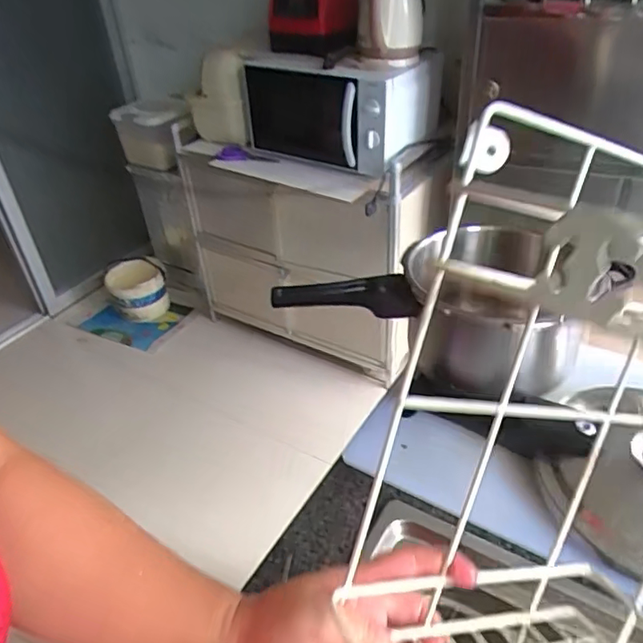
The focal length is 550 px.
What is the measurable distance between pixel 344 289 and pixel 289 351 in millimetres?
1387

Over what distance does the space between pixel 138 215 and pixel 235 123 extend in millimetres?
779

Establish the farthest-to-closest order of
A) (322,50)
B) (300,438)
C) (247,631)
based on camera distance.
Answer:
(300,438)
(322,50)
(247,631)

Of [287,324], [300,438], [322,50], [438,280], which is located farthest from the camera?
[287,324]

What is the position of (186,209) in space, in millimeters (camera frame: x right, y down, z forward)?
(-496, -411, 2012)

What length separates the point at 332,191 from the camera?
146.1cm

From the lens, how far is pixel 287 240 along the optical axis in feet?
5.48

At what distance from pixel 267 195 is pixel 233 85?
1.186ft

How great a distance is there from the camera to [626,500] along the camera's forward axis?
47.9 cm

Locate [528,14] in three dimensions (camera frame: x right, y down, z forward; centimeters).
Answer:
(44.9, -66.9, 119.2)

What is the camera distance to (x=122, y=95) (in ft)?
7.45

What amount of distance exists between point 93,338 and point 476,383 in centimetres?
188.3

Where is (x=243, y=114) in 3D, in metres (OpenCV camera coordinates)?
(-0.233, -0.622, 1.646)

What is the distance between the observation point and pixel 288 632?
290mm

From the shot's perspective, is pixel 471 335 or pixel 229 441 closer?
pixel 471 335

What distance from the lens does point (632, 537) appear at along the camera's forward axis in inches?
18.39

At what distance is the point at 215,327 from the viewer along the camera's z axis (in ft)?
7.13

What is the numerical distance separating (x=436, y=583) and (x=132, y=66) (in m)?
2.41

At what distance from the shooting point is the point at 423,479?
0.56 meters

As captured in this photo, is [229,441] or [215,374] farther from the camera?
[215,374]

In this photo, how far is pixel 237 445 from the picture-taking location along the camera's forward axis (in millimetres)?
1772

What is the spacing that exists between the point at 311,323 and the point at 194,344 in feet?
1.82
